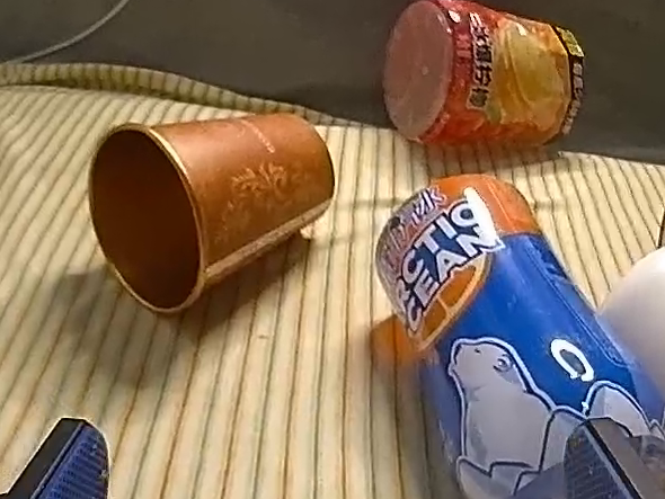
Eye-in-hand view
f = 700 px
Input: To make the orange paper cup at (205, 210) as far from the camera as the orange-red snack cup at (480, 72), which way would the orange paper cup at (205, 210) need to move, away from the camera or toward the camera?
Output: away from the camera
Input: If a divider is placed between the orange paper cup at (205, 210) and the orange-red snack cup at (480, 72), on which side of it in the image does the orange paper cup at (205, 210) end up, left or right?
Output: left
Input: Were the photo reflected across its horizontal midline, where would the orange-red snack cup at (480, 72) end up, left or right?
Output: right
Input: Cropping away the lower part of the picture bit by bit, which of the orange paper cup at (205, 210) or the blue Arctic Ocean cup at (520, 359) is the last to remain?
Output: the orange paper cup
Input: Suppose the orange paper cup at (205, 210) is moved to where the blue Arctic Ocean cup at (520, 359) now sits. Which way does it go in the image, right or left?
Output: right
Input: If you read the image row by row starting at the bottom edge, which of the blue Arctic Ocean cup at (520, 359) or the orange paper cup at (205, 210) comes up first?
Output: the blue Arctic Ocean cup
